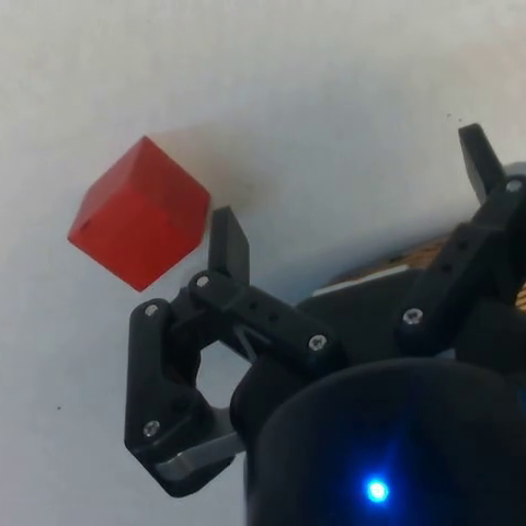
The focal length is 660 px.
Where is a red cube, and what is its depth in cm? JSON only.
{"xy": [139, 221], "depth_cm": 32.7}
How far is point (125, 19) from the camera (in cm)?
31.5
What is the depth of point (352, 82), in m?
0.331
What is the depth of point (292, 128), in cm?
34.8
